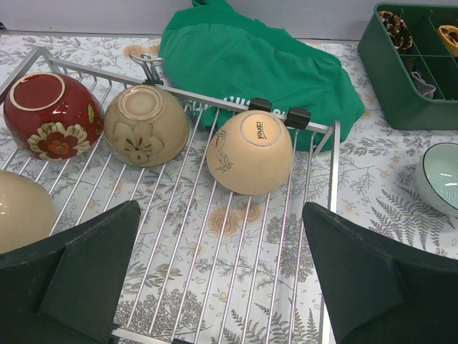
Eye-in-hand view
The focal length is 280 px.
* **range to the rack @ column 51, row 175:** 389 millimeters
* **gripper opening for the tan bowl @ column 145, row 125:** 101 millimeters
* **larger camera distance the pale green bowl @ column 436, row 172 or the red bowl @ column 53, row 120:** The pale green bowl
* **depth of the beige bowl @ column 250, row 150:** 312 millimeters
